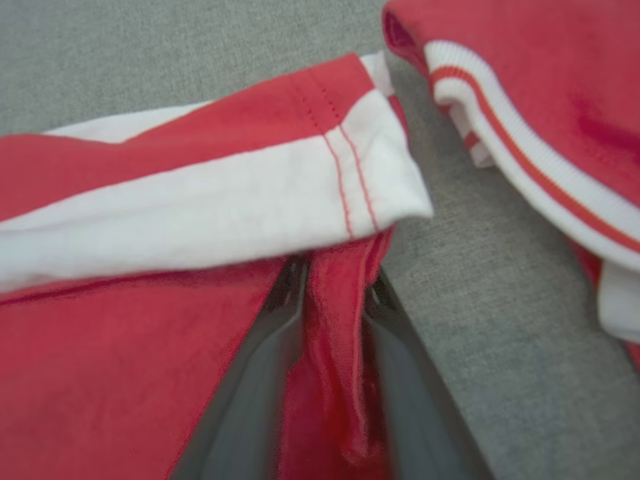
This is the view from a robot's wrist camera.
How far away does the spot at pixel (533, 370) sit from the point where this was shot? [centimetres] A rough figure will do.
8 centimetres

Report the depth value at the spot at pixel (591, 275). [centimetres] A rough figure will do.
8 centimetres

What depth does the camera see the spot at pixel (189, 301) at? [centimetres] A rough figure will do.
9 centimetres

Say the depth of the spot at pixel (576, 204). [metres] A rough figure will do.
0.07 metres

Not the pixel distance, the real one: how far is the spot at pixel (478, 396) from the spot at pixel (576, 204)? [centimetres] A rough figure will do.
5 centimetres

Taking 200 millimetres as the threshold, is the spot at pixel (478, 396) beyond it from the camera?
No

